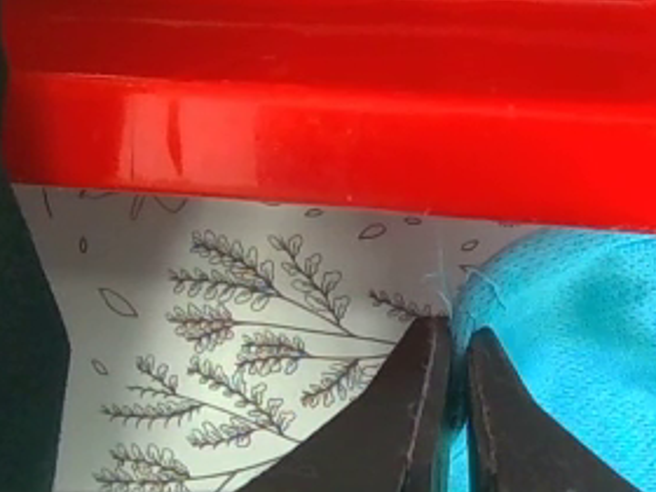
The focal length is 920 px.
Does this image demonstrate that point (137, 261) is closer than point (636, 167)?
No

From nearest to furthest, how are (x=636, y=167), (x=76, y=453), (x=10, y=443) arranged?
(x=636, y=167) < (x=10, y=443) < (x=76, y=453)

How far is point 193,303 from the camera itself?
0.209 metres

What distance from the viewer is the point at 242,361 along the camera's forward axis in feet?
0.687

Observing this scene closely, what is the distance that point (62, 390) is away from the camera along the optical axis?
13.5 centimetres

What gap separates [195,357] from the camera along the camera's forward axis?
213 millimetres

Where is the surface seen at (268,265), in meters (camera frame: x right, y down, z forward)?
(-0.012, 0.004, 0.200)

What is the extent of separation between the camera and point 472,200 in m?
0.100

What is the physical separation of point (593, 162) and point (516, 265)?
7.5 cm

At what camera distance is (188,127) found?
109 millimetres

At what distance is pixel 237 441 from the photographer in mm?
216

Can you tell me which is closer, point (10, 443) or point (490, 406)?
point (490, 406)

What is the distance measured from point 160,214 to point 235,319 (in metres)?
0.028

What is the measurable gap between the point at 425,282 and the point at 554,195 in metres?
0.094

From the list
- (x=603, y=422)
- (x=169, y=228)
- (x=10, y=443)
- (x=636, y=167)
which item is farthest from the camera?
(x=169, y=228)

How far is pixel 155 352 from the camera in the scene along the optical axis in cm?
21.6

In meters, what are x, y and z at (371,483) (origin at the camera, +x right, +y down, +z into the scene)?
(0.004, 0.021, 0.082)

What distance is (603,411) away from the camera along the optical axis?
0.576ft

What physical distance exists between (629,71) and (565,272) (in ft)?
0.197

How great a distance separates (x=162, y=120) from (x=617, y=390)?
108 millimetres

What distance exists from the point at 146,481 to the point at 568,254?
12.0 centimetres

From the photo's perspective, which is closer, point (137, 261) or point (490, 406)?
point (490, 406)

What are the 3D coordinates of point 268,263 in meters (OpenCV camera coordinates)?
(-0.012, 0.004, 0.200)
